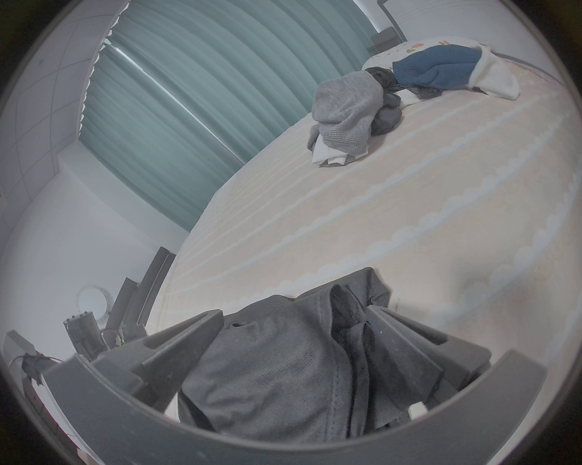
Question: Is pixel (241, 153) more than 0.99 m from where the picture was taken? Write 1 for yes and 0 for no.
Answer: 1

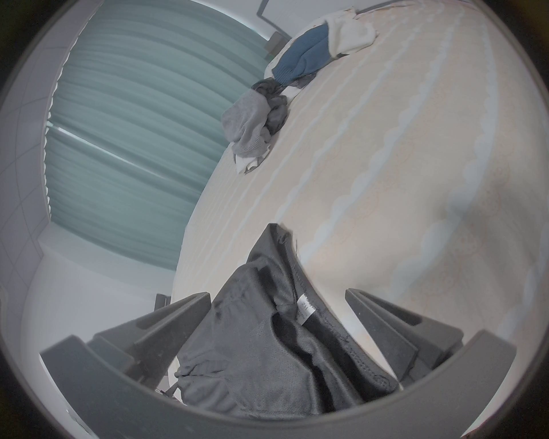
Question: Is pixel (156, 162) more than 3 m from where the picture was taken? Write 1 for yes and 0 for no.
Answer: 0

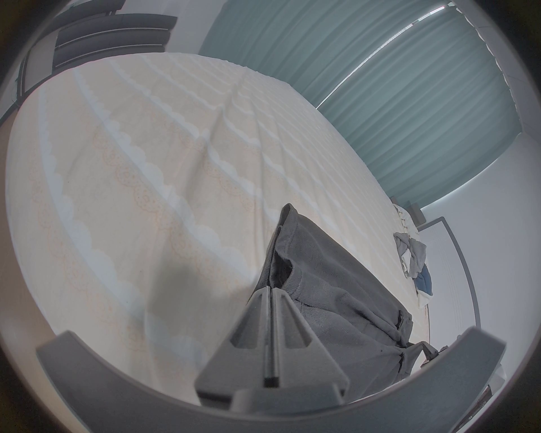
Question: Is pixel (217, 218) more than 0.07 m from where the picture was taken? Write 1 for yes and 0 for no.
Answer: 1

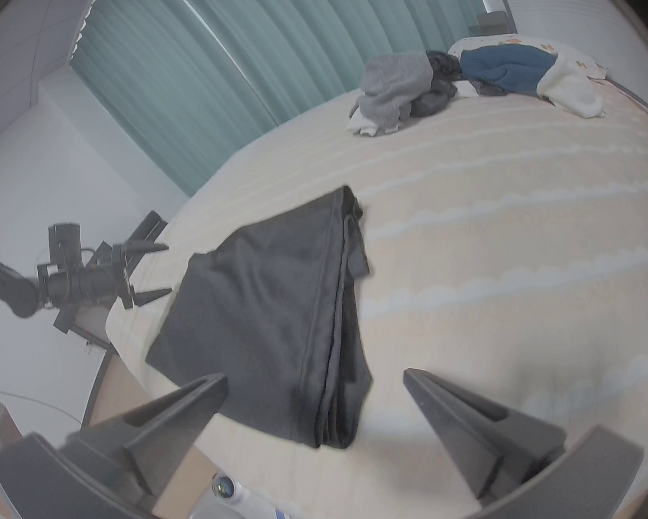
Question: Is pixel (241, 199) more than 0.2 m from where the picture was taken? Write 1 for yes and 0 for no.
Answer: 1

